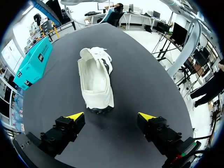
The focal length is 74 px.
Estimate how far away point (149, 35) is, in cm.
213.8
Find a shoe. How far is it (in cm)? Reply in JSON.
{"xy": [94, 82], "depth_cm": 19.1}
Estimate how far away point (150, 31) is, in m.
2.301
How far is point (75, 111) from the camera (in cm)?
23.0
